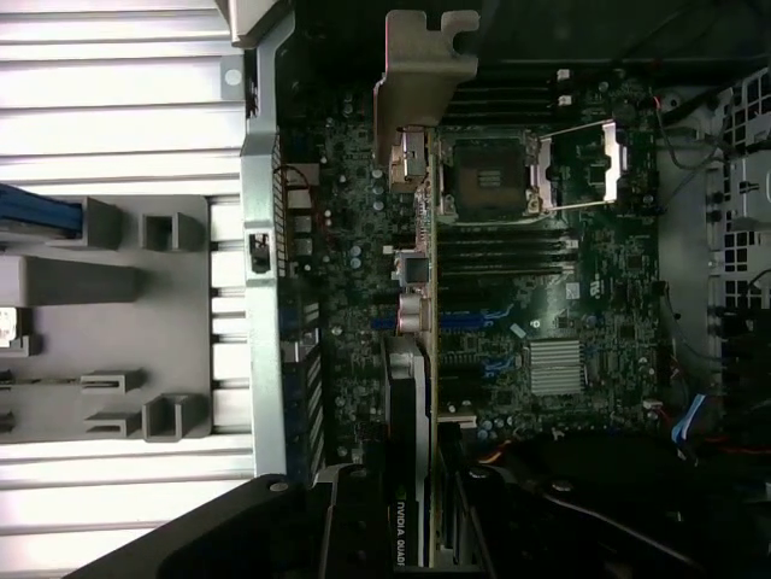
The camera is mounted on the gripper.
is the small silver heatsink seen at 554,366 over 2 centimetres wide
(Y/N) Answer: Y.
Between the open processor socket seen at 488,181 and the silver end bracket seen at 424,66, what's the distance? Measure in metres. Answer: 0.284 metres.
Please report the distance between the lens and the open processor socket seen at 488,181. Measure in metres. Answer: 0.392 metres.
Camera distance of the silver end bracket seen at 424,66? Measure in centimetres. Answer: 12.0 centimetres.
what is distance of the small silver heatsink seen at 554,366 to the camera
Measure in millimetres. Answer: 395 millimetres.
